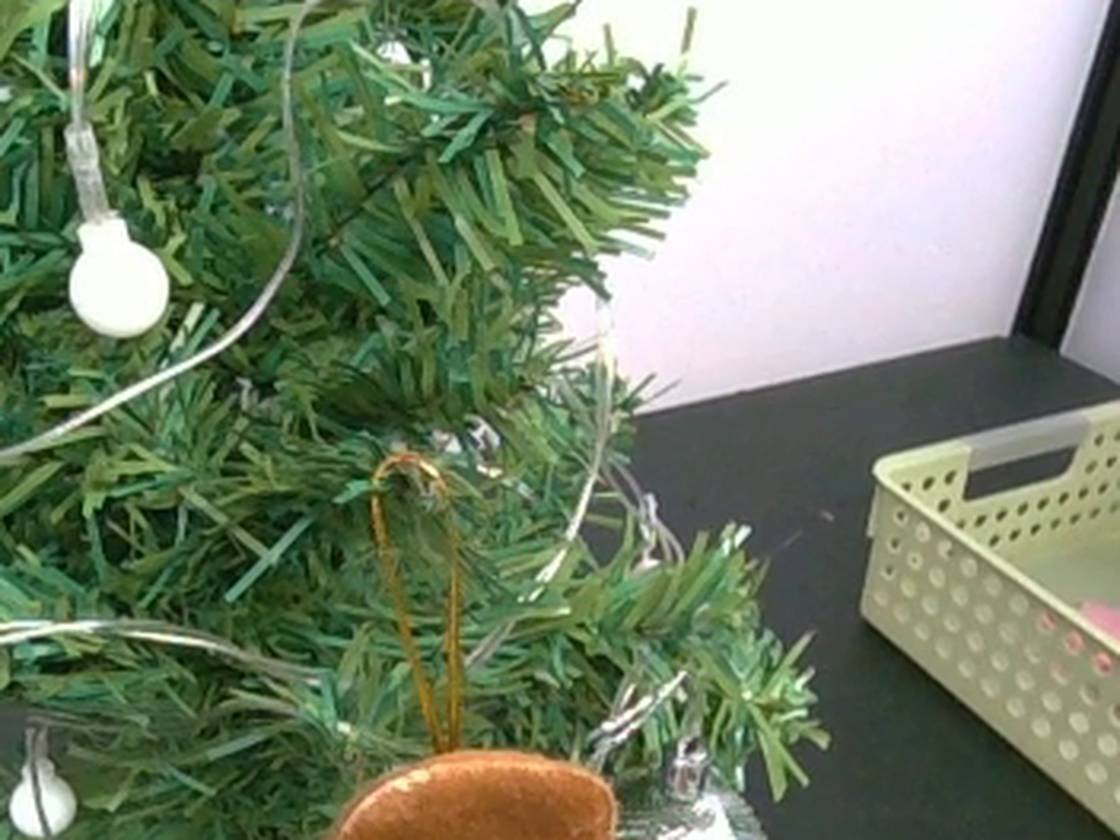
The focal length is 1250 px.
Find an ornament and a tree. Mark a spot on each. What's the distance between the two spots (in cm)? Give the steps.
Ornament: pixel (116, 275), depth ~ 19.2 cm
Tree: pixel (485, 154), depth ~ 18.7 cm
Difference in the image plane ~ 5.9 cm
Depth difference = 19.2 - 18.7 = 0.5 cm
Straight-line distance = sqrt(difference in the image plane**2 + depth difference**2) = sqrt(5.9**2 + 0.5**2) = 5.9 cm
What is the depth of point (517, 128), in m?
0.182
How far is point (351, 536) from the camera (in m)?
0.222
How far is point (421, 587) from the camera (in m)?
0.231
